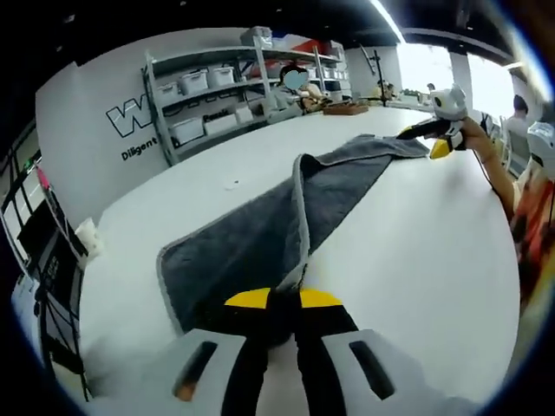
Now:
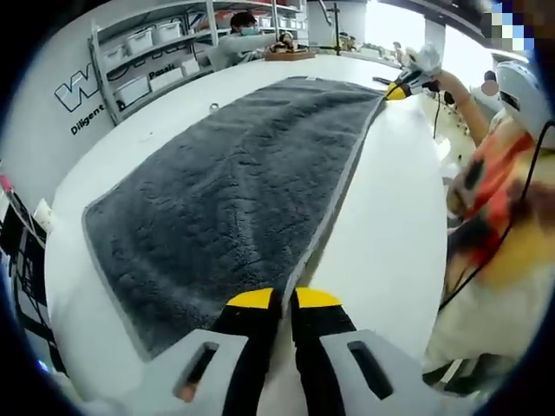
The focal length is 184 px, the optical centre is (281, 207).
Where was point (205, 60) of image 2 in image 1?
[257, 109]
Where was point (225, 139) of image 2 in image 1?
[349, 206]
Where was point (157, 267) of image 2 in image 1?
hidden
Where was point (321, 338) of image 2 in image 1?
on the gripper
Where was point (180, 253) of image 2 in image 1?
hidden
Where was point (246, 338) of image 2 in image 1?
on the gripper
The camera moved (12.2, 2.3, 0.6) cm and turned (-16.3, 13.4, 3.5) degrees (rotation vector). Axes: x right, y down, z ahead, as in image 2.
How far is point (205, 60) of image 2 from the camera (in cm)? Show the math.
In image 1: (257, 109)
Lens distortion: too large to triangulate
Depth ~ 191.4 cm
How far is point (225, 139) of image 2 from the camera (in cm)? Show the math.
In image 1: (349, 206)
Lens distortion: too large to triangulate
Depth ~ 26.0 cm
